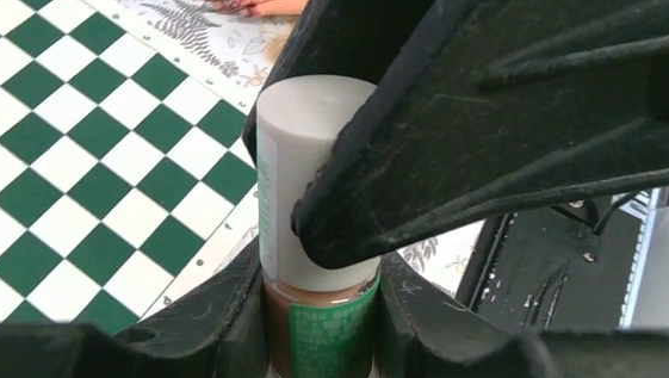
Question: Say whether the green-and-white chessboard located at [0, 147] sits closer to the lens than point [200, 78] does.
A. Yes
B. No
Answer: A. Yes

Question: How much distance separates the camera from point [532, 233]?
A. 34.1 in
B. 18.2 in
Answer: B. 18.2 in

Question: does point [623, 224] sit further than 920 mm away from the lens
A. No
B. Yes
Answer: A. No

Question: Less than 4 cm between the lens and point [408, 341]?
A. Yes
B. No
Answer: B. No

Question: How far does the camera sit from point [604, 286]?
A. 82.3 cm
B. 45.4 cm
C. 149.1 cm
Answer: B. 45.4 cm

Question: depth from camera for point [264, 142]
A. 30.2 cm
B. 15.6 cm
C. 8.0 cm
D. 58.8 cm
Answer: C. 8.0 cm

